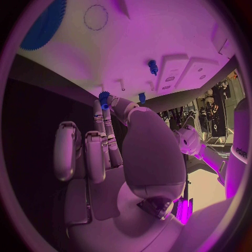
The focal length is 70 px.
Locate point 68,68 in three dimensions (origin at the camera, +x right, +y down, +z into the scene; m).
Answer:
(-0.082, -0.067, 0.072)

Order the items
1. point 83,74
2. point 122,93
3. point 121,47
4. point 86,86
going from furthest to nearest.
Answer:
1. point 122,93
2. point 86,86
3. point 83,74
4. point 121,47

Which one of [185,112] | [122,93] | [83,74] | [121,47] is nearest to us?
[121,47]

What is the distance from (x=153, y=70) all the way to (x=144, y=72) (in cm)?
2.7

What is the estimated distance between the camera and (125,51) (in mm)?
76

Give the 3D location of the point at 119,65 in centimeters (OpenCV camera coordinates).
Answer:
(-0.8, -7.8, 10.0)

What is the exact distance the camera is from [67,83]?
0.100m

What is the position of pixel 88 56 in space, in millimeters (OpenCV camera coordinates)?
(-47, -74, 69)

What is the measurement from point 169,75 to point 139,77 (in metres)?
0.068

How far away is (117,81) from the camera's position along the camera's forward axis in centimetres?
13.6

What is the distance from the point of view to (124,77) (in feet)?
0.420

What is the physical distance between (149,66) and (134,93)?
0.092 metres

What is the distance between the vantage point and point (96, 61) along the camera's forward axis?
8.0 cm

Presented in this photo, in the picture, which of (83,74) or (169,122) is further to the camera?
(169,122)

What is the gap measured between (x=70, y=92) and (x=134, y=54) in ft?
0.464

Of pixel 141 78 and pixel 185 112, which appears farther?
pixel 185 112

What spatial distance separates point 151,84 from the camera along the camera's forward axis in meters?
0.156

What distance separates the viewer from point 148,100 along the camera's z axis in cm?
27.6

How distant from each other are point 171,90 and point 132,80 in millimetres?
142

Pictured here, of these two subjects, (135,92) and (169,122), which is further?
(169,122)

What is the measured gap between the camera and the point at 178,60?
0.262 ft

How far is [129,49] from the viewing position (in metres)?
0.076

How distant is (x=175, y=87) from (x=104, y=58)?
210 millimetres
